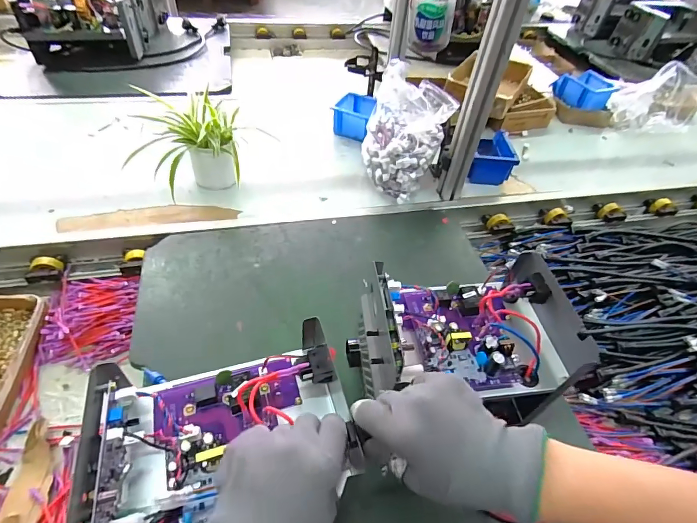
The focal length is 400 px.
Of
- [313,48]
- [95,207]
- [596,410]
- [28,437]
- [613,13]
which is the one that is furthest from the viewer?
[613,13]

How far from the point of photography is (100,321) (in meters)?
0.659

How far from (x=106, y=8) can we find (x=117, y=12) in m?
0.051

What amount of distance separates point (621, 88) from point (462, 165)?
0.738m

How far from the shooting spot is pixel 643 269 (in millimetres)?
830

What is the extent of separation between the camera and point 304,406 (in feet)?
1.333

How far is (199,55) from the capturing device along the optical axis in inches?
48.35

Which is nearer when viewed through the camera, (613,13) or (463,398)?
(463,398)

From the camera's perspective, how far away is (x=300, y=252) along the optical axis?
711 millimetres

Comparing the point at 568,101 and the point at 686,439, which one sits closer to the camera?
the point at 686,439

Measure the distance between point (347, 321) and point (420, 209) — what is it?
0.349 metres

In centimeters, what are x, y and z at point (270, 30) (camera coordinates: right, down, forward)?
(-30.4, -90.1, 154.8)

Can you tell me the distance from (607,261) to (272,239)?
0.684m

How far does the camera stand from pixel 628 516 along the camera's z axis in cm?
25.9

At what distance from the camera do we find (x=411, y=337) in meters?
0.465

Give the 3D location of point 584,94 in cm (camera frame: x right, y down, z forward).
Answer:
(65.9, -46.6, 110.9)

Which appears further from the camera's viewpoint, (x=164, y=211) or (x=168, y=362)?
(x=164, y=211)

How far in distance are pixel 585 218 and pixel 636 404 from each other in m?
0.484

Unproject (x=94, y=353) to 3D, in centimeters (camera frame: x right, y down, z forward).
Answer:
(-40.8, 14.8, 63.7)

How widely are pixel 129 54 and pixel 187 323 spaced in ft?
3.119

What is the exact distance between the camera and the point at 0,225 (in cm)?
71.0

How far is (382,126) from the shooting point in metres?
0.802

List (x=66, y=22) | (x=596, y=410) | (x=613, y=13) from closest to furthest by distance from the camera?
(x=596, y=410) → (x=66, y=22) → (x=613, y=13)
